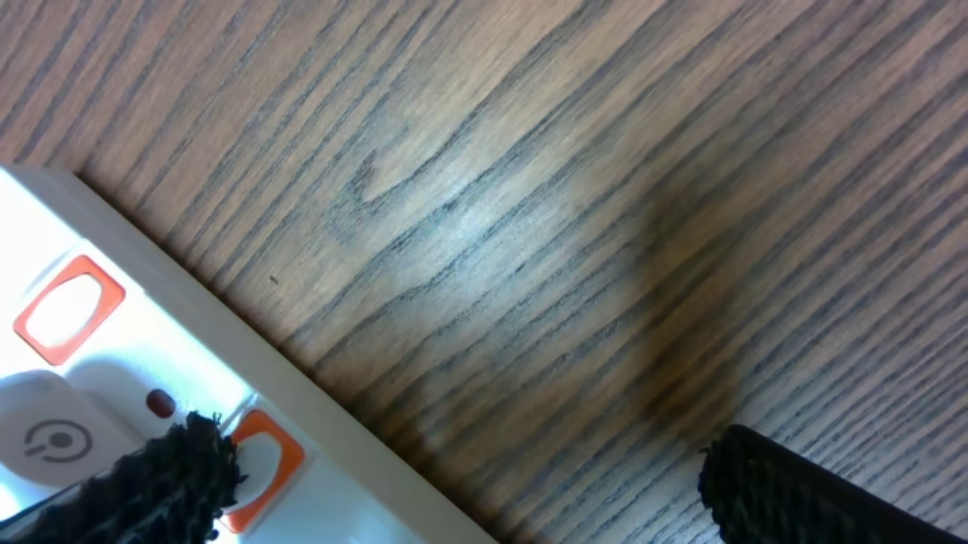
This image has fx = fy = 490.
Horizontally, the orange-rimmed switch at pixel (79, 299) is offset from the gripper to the left.
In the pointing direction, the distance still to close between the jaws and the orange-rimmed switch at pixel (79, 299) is 2.3 cm.
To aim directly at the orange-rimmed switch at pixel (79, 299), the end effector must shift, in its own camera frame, up.
